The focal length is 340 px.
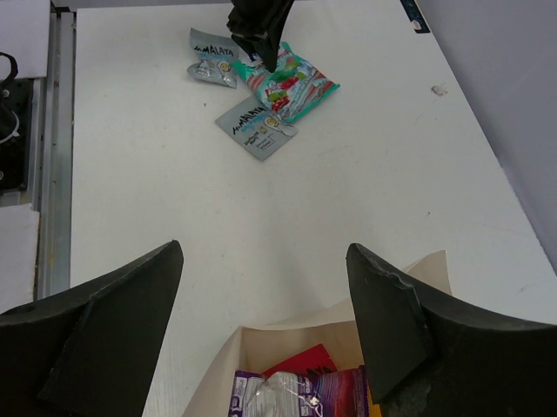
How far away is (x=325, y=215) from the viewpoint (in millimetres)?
519

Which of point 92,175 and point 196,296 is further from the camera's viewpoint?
point 92,175

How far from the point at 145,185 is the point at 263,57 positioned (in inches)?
11.19

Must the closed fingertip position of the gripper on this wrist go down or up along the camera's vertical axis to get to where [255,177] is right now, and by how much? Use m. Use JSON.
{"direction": "up", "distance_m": 0.073}

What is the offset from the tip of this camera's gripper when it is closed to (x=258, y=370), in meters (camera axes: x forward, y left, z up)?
(0.276, 0.020, -0.180)

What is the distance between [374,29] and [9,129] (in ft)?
2.224

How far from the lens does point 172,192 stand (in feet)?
1.665

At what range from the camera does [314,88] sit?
0.592m

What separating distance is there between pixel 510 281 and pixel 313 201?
322 millimetres

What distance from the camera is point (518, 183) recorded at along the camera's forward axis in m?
0.581

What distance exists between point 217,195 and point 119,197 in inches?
5.54

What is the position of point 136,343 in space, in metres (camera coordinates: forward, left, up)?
(0.101, 0.043, -0.039)

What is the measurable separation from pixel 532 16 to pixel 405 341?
65.0cm

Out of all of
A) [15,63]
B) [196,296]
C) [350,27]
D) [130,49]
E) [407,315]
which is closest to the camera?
[407,315]

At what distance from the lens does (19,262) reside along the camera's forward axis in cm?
44.2

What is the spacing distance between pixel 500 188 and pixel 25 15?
892 mm

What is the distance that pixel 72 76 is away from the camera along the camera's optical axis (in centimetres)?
57.3

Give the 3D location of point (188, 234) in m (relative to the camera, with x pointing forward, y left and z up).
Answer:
(0.485, 0.128, -0.029)

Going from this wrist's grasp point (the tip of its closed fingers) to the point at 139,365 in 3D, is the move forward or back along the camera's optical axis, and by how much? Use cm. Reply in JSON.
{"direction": "back", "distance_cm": 4.6}

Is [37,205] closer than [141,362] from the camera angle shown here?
No

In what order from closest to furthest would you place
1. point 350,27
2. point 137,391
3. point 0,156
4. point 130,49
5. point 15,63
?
point 137,391, point 0,156, point 15,63, point 130,49, point 350,27

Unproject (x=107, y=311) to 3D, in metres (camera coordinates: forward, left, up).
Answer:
(0.084, 0.043, -0.024)

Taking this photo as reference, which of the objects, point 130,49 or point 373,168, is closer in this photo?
point 373,168

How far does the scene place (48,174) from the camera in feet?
1.639

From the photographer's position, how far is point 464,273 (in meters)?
0.508

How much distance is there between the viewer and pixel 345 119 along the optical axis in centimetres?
59.7

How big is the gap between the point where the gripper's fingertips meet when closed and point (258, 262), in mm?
335
